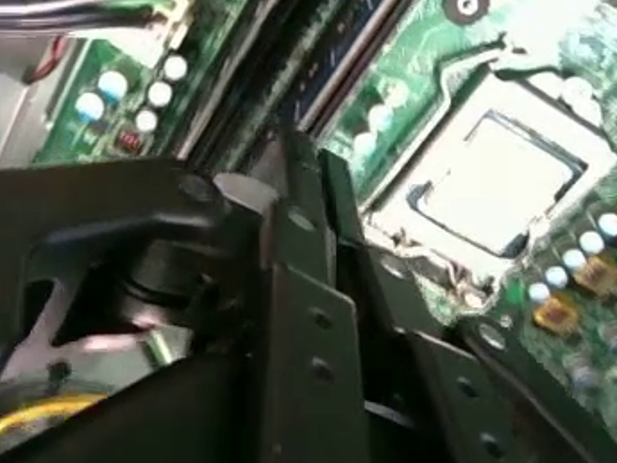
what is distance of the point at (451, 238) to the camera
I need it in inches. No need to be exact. Roughly 9 in from the viewpoint.
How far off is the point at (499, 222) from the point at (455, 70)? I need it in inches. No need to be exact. About 2 in, straight-line.
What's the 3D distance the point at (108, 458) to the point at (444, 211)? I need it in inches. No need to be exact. roughly 6 in
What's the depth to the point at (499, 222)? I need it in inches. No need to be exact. About 8 in.
